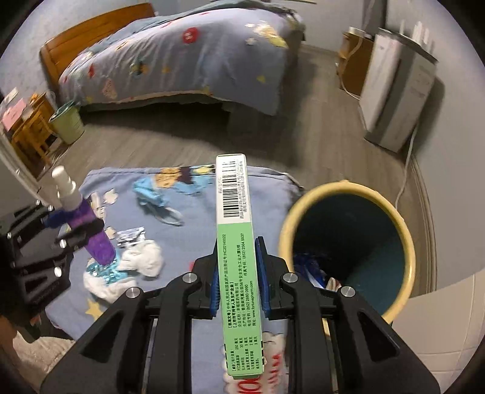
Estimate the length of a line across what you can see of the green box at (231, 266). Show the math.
Real size ≈ 1.8 cm
Edges: (218, 268), (256, 265)
Apparent size = sqrt((256 - 218)^2 + (268 - 265)^2) = 38 px
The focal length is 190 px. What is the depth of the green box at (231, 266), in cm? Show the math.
Depth = focal length * real size / apparent size = 190 * 1.8 / 38 = 9.0 cm
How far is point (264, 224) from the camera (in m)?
0.29
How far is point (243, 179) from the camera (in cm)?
10.5
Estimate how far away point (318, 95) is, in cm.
102.4
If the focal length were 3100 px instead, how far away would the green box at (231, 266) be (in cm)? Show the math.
Depth = focal length * real size / apparent size = 3100 * 1.8 / 38 = 146.8 cm
